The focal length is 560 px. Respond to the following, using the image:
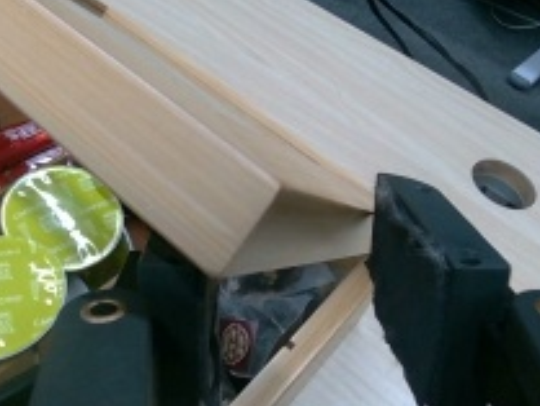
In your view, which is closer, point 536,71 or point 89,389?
point 89,389

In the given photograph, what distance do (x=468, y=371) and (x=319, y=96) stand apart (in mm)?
392

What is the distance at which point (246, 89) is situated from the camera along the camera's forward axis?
0.44 metres

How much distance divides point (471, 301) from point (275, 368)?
0.16m

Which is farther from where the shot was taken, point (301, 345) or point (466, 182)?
point (466, 182)

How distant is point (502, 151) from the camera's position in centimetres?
45.4

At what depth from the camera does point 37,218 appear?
0.792ft

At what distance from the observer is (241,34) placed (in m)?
0.48

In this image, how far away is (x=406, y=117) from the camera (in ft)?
1.50

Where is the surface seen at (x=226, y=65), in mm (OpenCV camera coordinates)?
(-36, -112, 454)

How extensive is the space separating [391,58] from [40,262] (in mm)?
385

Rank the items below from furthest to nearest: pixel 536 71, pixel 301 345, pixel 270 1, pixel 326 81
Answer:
pixel 536 71, pixel 270 1, pixel 326 81, pixel 301 345

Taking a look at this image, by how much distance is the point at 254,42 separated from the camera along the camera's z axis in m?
0.48

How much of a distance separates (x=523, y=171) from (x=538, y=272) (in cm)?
9.7

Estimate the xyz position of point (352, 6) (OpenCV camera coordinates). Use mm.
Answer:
(262, -628, 1781)

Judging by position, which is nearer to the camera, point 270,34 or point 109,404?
point 109,404

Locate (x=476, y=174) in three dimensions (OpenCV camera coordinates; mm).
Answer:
(160, -22, 443)

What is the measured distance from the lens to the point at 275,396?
0.21 metres

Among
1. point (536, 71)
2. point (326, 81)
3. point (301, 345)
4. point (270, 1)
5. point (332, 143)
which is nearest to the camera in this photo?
point (301, 345)

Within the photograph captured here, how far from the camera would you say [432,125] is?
1.501 feet

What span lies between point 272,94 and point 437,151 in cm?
13.6

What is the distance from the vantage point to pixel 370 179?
1.326 ft

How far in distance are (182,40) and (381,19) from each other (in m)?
1.44
